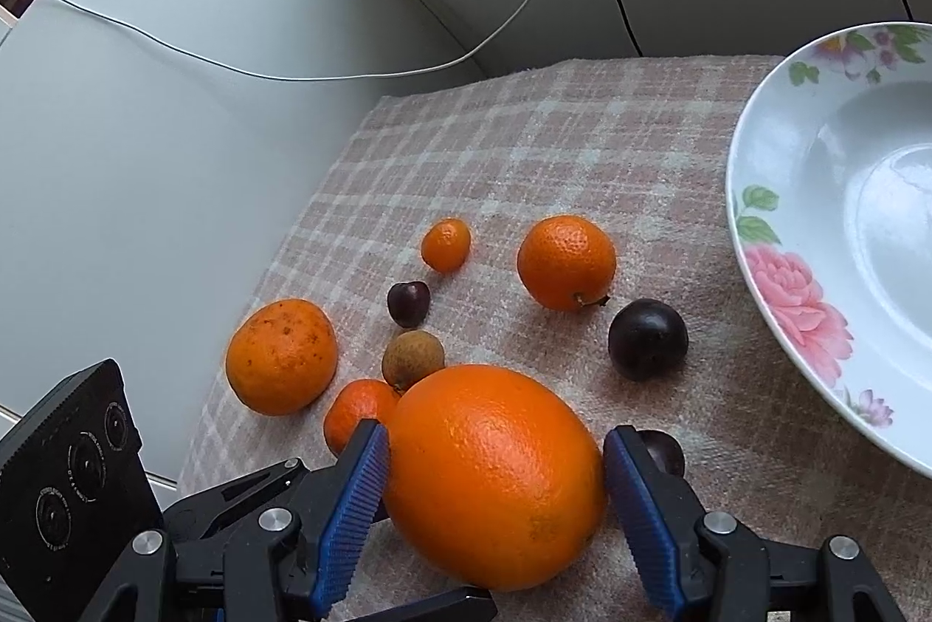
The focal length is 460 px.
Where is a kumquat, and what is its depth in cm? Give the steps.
Location: (444, 244)
Opposite edges: (432, 269), (462, 220)
Apparent span = sqrt((462 - 432)^2 + (269 - 220)^2) = 57 px
Real span: about 3.0 cm
Distance = focal length * real span / apparent span = 460 * 3.0 / 57 = 24.2 cm
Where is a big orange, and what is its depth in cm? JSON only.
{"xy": [489, 475], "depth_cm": 10.4}
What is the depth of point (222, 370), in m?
0.38
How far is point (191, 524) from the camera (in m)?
0.14
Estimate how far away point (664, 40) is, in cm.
32.6
